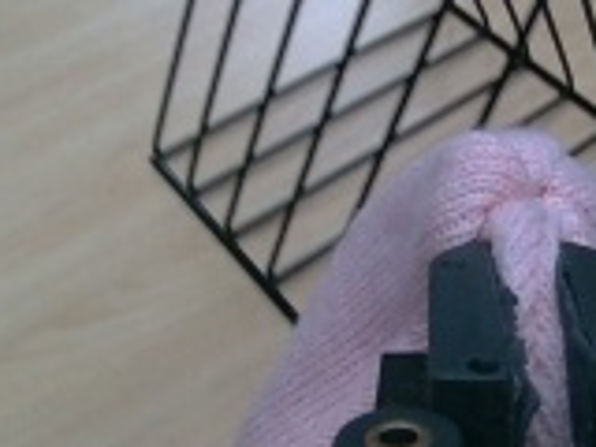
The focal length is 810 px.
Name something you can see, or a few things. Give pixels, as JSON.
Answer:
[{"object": "pink hat", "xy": [541, 217]}]

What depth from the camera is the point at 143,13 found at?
476 millimetres

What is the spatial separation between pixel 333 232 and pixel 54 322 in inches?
4.75

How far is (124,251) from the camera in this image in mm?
370

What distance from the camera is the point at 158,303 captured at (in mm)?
351

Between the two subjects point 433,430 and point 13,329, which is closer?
point 433,430

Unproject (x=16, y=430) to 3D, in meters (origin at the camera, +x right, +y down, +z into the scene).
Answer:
(-0.103, 0.078, 0.321)

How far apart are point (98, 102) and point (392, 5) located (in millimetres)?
168

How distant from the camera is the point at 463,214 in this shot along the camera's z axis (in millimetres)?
124

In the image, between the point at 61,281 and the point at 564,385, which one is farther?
the point at 61,281

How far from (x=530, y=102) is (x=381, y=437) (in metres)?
0.36

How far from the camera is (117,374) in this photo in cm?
33.2

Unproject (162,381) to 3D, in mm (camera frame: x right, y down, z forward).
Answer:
(-51, 62, 327)

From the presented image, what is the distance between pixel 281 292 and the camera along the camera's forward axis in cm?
34.8

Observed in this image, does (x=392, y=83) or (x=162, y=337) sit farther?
(x=392, y=83)

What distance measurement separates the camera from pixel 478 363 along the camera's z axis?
0.08m

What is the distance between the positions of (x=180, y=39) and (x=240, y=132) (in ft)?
0.21

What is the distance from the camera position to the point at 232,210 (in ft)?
1.19
